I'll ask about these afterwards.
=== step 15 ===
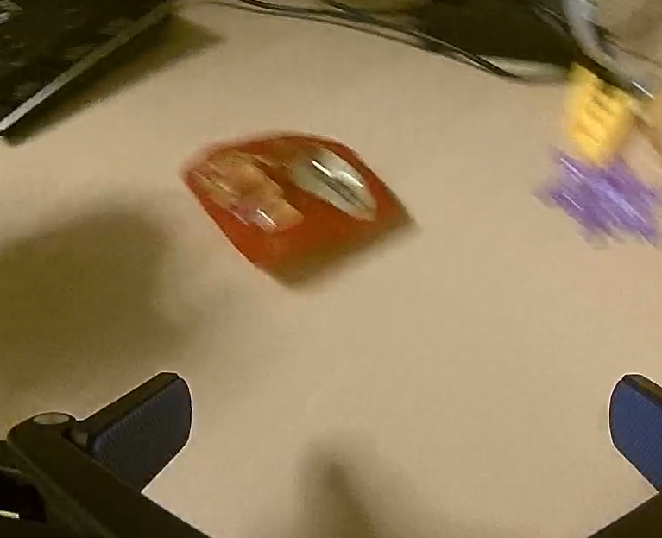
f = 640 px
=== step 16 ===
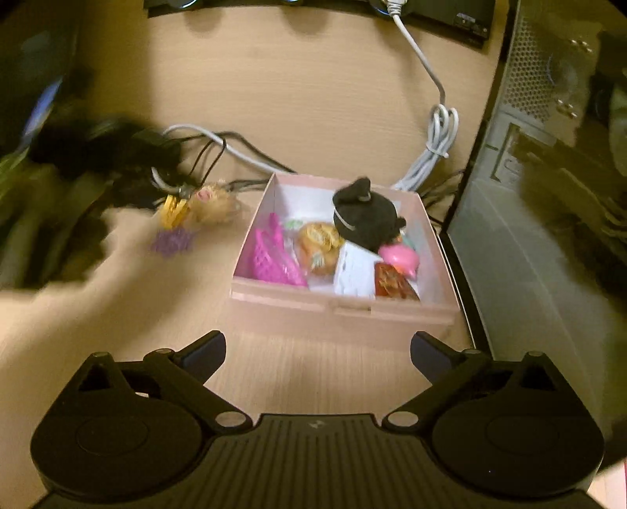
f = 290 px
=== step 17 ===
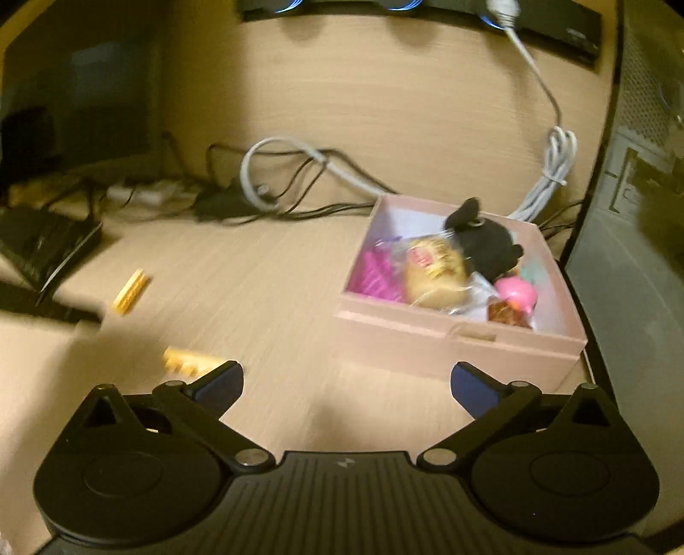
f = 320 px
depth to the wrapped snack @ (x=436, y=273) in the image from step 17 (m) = 0.25
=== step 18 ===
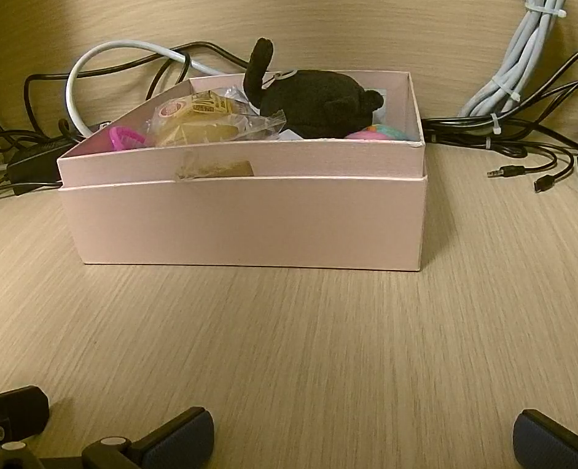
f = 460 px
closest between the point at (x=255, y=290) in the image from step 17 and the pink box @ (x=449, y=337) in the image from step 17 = pink box @ (x=449, y=337) in the image from step 17
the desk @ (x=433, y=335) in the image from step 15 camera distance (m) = 0.23
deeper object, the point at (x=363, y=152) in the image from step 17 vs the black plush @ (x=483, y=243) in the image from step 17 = point at (x=363, y=152) in the image from step 17
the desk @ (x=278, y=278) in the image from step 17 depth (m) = 0.33
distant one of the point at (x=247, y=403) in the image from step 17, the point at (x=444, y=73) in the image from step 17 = point at (x=444, y=73) in the image from step 17
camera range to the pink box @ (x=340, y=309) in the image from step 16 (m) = 0.25
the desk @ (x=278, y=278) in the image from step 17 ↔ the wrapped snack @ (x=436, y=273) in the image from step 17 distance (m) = 0.16
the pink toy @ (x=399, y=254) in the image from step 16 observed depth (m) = 0.33
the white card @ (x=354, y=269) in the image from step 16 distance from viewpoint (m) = 0.30
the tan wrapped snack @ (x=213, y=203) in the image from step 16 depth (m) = 0.37
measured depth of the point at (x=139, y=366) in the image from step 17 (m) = 0.22
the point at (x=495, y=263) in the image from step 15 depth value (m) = 0.25
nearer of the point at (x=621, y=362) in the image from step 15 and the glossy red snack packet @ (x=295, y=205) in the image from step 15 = point at (x=621, y=362) in the image from step 15
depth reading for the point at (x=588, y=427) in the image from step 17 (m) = 0.06
